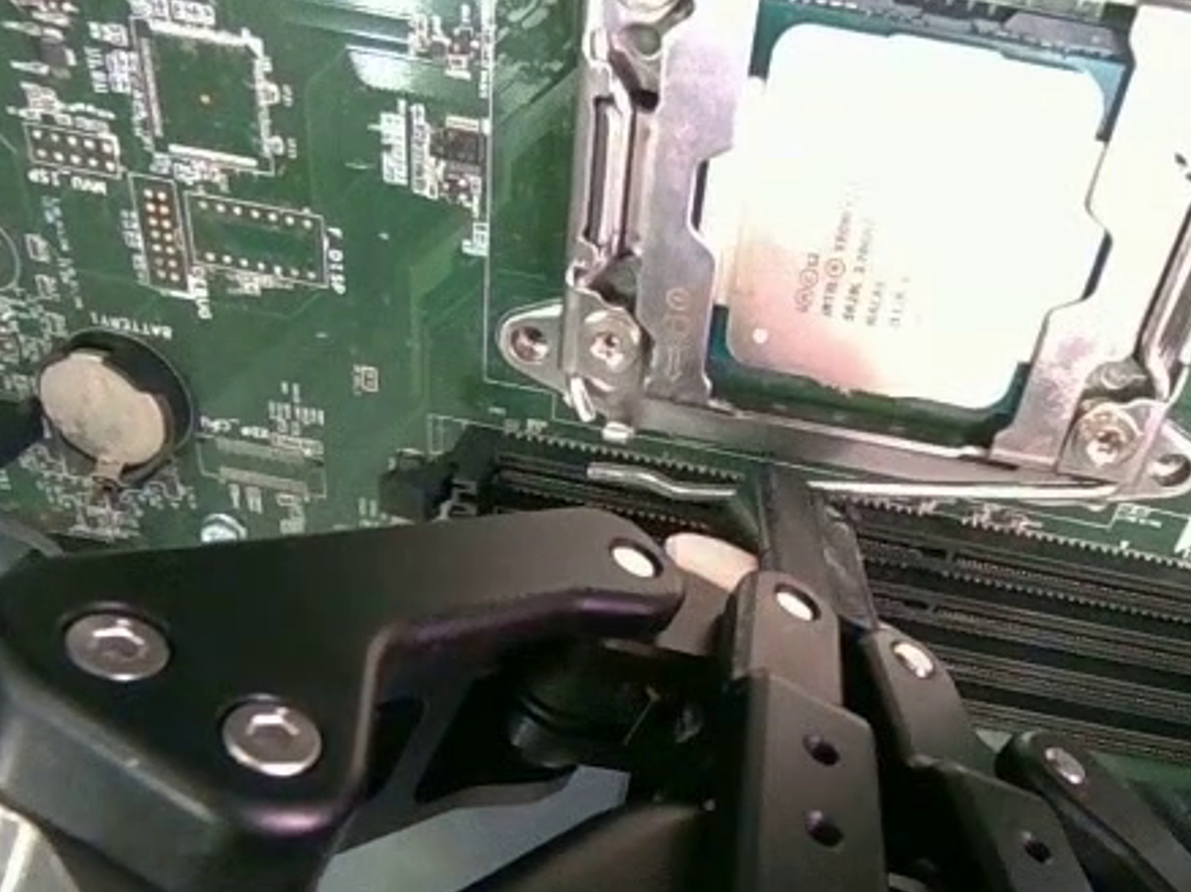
Width across the cpu, please.
1.9 inches
Estimate the camera's range to the coin battery.
6.6 inches
Find the distance between the cpu and the camera.
5.2 inches
